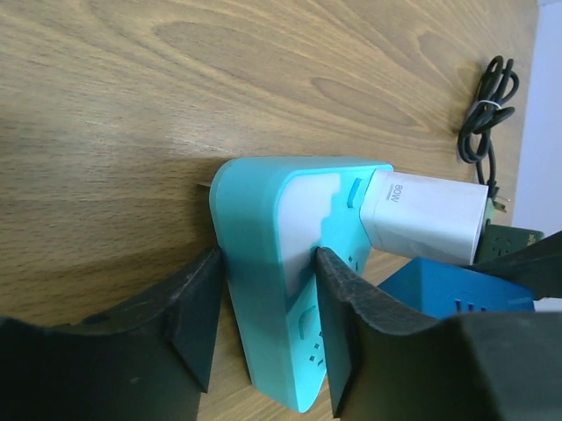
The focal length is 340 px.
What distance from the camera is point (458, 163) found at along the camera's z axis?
0.41m

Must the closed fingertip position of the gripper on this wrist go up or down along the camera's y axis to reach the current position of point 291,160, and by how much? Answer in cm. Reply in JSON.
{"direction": "up", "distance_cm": 4.1}

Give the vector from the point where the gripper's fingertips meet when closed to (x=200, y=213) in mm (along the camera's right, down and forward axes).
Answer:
(-31, -17, 4)

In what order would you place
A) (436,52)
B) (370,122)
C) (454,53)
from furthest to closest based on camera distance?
(454,53) > (436,52) > (370,122)

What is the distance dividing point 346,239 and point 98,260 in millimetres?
108

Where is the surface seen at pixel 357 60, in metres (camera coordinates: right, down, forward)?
(0.050, -0.105, 0.230)

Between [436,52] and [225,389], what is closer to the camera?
[225,389]

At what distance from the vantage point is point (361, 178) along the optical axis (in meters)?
0.17

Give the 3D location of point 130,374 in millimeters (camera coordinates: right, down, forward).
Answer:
(-27, 28, 60)

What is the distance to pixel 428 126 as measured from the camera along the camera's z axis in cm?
33.2

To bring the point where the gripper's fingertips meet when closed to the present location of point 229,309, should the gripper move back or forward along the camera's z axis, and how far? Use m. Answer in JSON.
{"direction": "forward", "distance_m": 0.023}

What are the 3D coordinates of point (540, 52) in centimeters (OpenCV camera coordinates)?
(52.1, -33.2, 69.0)

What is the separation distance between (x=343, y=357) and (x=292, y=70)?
0.501 feet

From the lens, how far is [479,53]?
1.397 ft

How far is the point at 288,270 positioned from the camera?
13.0cm

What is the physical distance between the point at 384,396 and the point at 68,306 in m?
0.11

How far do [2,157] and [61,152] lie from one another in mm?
16

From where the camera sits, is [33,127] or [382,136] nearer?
[33,127]

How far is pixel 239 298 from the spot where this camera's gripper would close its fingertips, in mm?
24

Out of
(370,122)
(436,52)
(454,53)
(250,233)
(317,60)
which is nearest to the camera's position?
(250,233)

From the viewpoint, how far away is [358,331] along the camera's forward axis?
0.225 ft

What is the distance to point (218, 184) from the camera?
130 millimetres

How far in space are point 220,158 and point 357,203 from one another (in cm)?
7.0

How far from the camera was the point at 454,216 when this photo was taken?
0.16 metres

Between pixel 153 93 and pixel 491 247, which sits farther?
pixel 491 247

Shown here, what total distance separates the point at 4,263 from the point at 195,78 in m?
0.10

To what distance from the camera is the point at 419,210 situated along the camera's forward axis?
16.4 cm
